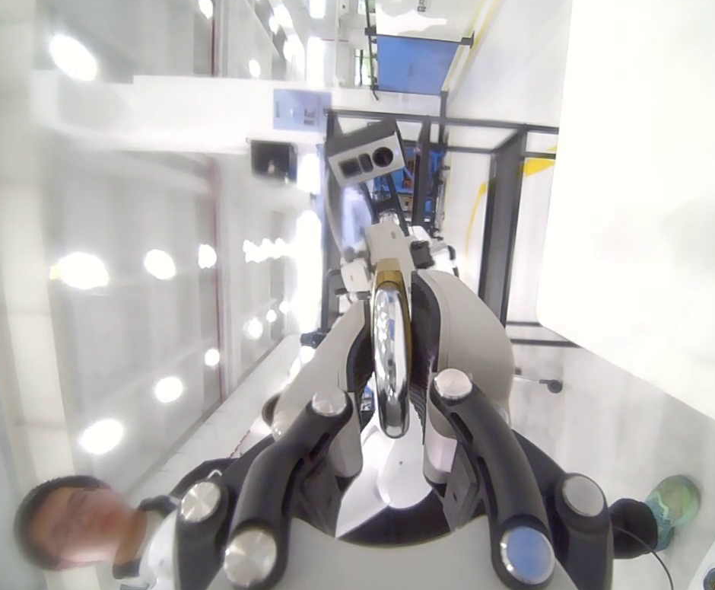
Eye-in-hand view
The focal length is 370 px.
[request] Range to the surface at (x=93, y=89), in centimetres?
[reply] Depth: 338.7 centimetres.
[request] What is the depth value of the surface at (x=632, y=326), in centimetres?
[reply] About 34.6 centimetres from the camera.
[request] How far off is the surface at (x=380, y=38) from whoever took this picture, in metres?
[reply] Depth: 3.716 metres.
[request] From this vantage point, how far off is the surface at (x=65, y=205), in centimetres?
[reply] It's about 331.5 centimetres away.
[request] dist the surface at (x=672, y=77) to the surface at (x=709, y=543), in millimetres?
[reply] Close to 1088 millimetres.
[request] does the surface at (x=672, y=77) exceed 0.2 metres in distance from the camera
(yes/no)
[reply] yes
